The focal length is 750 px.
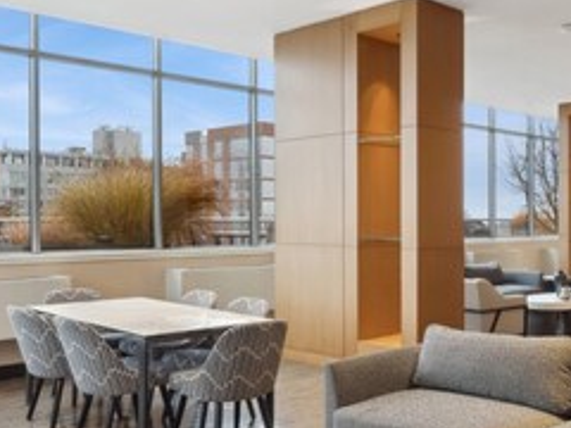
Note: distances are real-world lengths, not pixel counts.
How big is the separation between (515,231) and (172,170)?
23.4ft

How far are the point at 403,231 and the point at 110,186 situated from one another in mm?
3320

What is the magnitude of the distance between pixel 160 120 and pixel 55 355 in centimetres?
391

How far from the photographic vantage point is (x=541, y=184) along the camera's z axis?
13.8 metres

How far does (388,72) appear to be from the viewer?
7500mm

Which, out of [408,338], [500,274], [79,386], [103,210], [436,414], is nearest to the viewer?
[436,414]

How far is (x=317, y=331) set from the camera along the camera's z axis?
750cm

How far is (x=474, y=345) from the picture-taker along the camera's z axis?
3.89m

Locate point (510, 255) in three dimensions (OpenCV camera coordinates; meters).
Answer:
(3.95, 0.73, 12.75)

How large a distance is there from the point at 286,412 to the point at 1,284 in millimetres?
3050

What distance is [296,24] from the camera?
7.58m

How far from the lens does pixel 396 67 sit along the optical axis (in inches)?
298

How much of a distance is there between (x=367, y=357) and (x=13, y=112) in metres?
5.05

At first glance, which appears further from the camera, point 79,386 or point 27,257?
point 27,257

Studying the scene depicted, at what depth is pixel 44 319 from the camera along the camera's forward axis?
5.35 m

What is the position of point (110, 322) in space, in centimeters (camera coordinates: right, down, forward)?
(-116, 74, 533)

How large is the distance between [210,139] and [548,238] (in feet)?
24.6

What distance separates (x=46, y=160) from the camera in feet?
25.8

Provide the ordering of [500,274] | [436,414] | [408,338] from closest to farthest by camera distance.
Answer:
[436,414] → [408,338] → [500,274]

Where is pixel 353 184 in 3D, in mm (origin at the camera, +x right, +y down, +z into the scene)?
(668, -282, 7131)

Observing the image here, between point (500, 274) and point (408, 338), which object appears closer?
point (408, 338)

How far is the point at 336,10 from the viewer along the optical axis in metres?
7.05

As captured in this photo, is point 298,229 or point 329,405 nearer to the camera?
point 329,405
